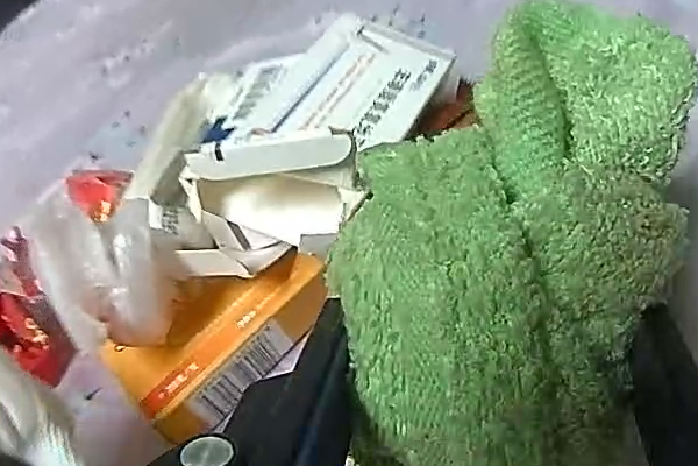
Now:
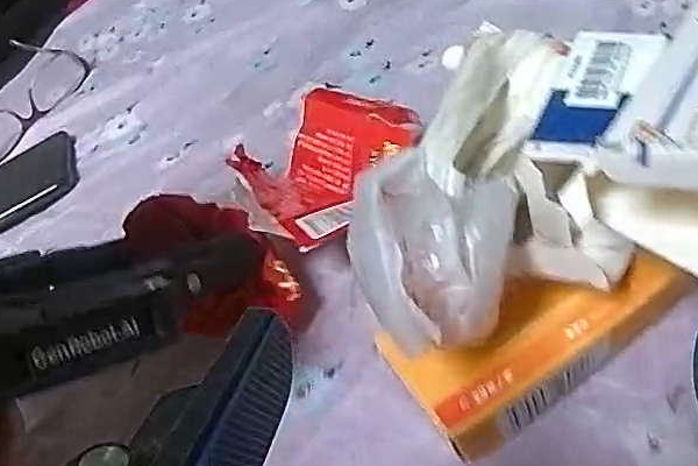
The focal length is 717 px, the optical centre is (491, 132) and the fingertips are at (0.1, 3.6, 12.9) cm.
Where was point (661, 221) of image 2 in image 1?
[270, 208]
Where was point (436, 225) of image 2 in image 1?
[87, 241]
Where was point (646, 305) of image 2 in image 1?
[304, 290]
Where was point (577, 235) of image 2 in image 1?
[244, 241]
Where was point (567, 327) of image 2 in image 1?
[239, 319]
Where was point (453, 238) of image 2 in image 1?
[103, 249]
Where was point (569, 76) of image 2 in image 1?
[231, 104]
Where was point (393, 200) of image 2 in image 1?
[56, 228]
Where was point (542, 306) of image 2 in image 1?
[219, 305]
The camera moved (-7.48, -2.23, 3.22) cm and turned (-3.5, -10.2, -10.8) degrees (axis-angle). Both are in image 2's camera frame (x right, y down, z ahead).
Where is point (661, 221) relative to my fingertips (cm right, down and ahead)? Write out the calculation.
In image 1: (270, 208)
Lens distortion: small
Without the rotation = (270, 208) rotated by (3.5, 10.2, 10.8) degrees = (398, 133)
Disparity in x = 398 − 661 = -263 px
Pixels from centre = 398 − 491 = -93 px
Depth = (focal length × move right − pixels from centre × move ahead) / disparity = (717 × (-7.48) − (-93) × 3.22) / (-263) = (-5363.16 − (-299.46)) / (-263) = -5063.7 / (-263) = 19.3 cm
Right of the camera = (x − centre x) × depth / focal length = (661 − 491) × 19.3 / 717 = 4.6 cm
Down from the camera = (y − centre y) × depth / focal length = (221 − 132) × 19.3 / 717 = 2.4 cm
Offset = (right, down, depth) − fingertips = (4.6, 2.4, 19.3) − (0.1, 3.6, 12.9) = (4.5, -1.2, 6.4) cm
Is that point where the fingertips would close? no
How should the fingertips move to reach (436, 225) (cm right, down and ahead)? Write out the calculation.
In image 1: (87, 241)
Lens distortion: too large to triangulate
Depth by eye ≈ 17.3 cm
Right of the camera = (x − centre x) × depth / focal length = (436 − 491) × 17.3 / 717 = -1.3 cm
Down from the camera = (y − centre y) × depth / focal length = (225 − 132) × 17.3 / 717 = 2.2 cm
Offset = (right, down, depth) − fingertips = (-1.3, 2.2, 17.3) − (0.1, 3.6, 12.9) = (-1.4, -1.4, 4.4) cm
Is that point where the fingertips would close? no
